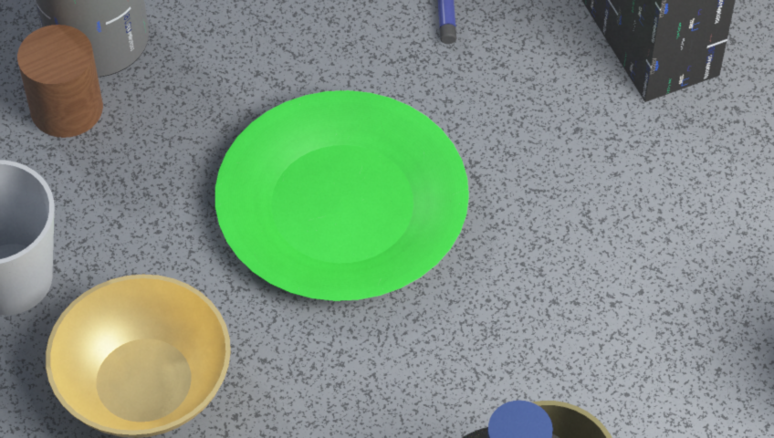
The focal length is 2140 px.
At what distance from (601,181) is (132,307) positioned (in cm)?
32.8

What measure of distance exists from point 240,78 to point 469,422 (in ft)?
1.027

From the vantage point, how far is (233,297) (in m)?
1.398

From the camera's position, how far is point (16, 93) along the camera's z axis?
1.490 metres

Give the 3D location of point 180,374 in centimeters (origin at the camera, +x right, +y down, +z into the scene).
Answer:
(-13.2, 9.9, 136.2)

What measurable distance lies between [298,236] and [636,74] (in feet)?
0.867

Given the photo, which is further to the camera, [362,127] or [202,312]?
[362,127]

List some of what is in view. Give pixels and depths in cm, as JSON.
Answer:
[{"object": "bowl", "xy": [138, 355], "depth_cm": 137.0}, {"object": "plate", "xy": [341, 195], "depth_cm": 143.7}]

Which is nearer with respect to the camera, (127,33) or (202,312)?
(202,312)

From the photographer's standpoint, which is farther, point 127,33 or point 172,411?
point 127,33

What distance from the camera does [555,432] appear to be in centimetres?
125.7

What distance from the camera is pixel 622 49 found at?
1.491 meters

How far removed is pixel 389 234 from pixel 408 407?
0.421 feet

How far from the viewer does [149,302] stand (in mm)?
1371

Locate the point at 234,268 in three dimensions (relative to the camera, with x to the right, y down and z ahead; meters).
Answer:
(-0.101, 0.033, 1.410)

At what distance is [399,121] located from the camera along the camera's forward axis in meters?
1.459

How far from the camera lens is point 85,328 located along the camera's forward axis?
1.361 m

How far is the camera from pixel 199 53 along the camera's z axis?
1.509 meters
